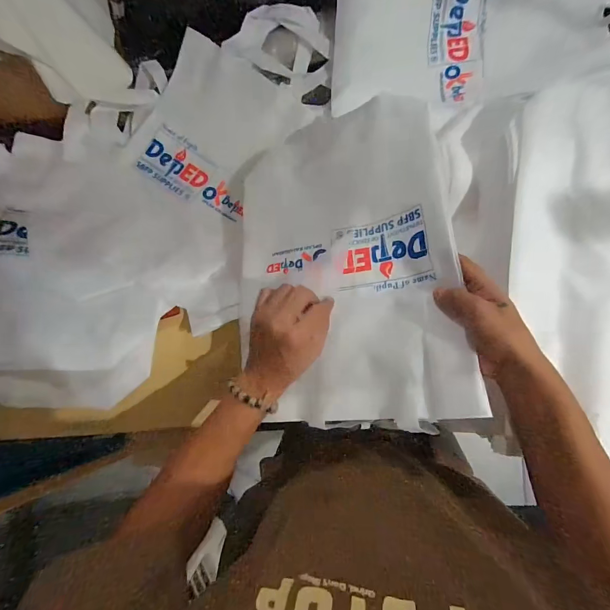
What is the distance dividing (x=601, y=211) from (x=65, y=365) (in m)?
0.665

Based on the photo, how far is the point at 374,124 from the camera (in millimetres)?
463

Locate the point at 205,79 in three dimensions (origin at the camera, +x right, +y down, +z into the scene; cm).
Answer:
(-17.3, -38.9, 58.1)

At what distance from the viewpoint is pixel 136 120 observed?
0.599 metres

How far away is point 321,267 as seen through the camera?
0.460 meters

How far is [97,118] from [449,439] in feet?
2.362

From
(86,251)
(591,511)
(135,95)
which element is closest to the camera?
(591,511)

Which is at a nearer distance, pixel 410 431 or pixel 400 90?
pixel 410 431

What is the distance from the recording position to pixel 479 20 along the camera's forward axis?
0.567m

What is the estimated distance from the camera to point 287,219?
50.3cm

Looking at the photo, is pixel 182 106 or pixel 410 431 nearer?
pixel 410 431

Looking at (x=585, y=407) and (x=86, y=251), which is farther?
(x=86, y=251)

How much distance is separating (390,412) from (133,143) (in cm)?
62.2

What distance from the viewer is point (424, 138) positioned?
0.419 m

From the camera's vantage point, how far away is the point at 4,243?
511mm

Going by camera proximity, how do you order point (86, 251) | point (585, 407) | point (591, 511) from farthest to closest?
point (86, 251) → point (585, 407) → point (591, 511)

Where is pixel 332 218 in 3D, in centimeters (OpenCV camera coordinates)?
(4.0, -12.4, 48.3)

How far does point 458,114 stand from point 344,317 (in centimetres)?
32.9

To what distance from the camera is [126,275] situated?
509 mm

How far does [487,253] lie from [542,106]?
0.574 ft

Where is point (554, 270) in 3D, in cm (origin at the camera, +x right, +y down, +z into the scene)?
(28.4, -3.9, 38.2)

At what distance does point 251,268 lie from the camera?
48.2 cm

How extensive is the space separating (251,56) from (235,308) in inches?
17.24
